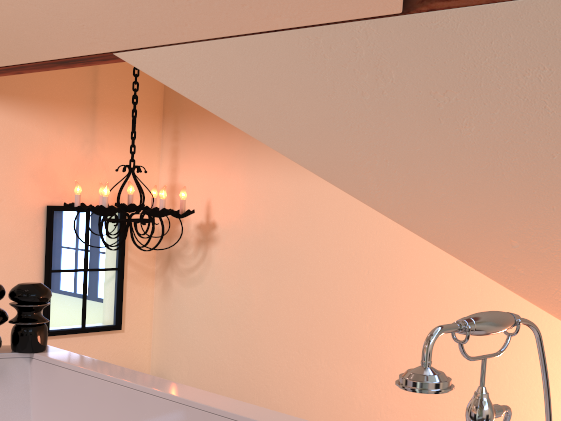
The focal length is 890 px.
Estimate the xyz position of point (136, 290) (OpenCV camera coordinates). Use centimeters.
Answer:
(-76, 42, 465)

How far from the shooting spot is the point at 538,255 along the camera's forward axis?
2.12m

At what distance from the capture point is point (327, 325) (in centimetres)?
385

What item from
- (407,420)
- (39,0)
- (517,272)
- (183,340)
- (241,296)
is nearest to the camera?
(517,272)

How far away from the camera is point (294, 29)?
2.16 metres

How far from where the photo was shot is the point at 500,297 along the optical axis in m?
3.25

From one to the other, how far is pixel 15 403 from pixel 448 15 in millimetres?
1651

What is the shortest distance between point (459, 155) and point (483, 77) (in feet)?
0.78

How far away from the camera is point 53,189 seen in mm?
4269

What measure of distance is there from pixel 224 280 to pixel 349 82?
232 centimetres

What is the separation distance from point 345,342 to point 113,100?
1.73 m

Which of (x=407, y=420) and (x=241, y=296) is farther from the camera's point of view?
(x=241, y=296)

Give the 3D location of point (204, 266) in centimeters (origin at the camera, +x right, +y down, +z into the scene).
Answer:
(-38, 28, 444)

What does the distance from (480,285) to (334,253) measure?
740 millimetres

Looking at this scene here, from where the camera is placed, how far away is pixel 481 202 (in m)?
2.13

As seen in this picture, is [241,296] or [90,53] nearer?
[90,53]

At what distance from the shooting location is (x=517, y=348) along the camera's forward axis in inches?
126

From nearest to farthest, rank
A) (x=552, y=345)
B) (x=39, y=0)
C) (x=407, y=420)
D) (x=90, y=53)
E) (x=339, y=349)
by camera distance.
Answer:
(x=39, y=0)
(x=90, y=53)
(x=552, y=345)
(x=407, y=420)
(x=339, y=349)

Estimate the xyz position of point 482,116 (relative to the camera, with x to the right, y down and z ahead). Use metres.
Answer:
(0.45, -0.21, 1.96)

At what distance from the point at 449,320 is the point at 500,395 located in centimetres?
35

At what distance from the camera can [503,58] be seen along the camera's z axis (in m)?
1.83

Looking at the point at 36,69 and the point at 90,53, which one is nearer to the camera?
the point at 90,53

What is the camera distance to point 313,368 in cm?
391
